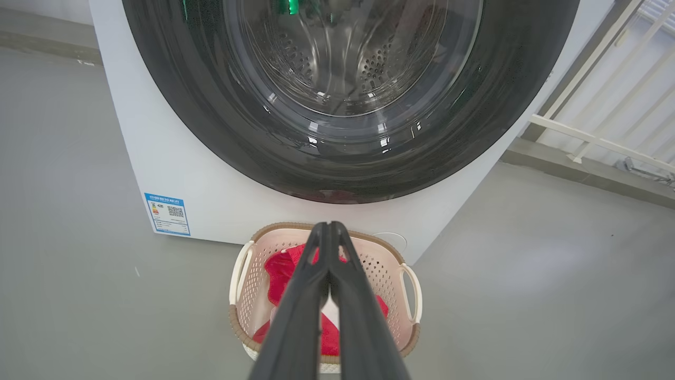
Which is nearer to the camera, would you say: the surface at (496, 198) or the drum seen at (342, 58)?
The drum seen at (342, 58)
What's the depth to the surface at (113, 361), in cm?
36.7 cm
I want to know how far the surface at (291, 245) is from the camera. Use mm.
498 mm
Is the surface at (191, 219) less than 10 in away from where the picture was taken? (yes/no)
No
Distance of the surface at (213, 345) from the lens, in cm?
41.9 cm
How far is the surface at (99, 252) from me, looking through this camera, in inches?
19.2 in
